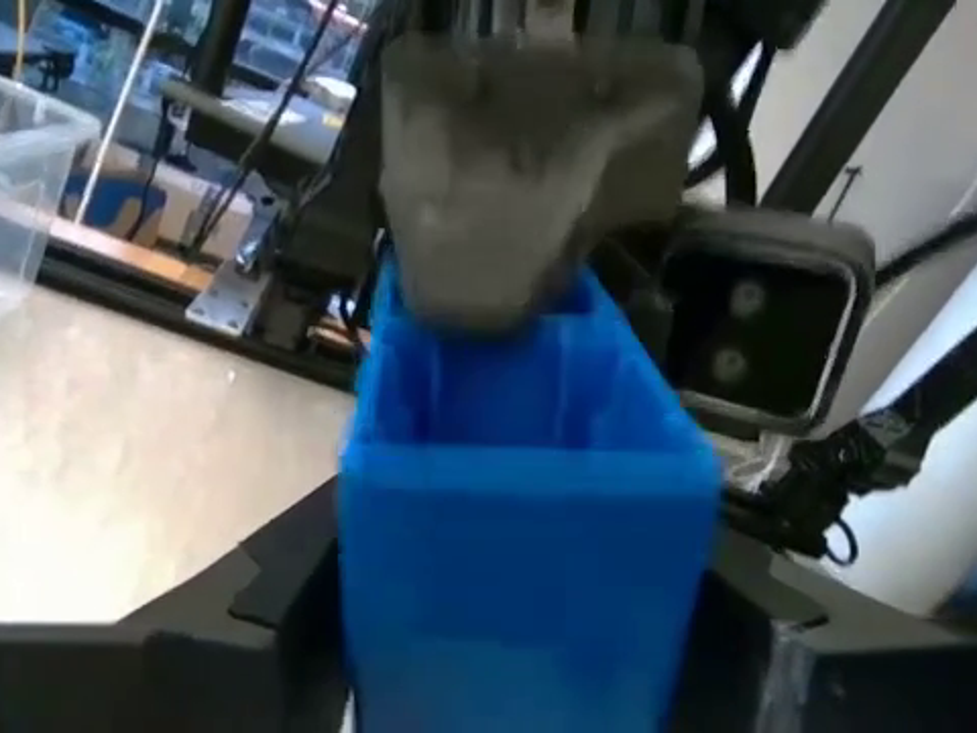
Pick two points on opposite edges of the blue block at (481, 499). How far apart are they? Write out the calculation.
Real span ~ 3.4 cm
Edges: (340, 499), (717, 499)
Span in pixels = 717 - 340 = 377 px
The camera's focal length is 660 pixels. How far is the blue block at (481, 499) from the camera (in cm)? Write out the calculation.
Distance = focal length * real span / span in pixels = 660 * 3.4 / 377 = 6.0 cm
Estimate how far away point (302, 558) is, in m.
0.069
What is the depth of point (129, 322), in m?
0.550
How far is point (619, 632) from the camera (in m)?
0.066
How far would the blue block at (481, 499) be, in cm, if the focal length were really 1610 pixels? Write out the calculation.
Distance = focal length * real span / span in pixels = 1610 * 3.4 / 377 = 14.5 cm
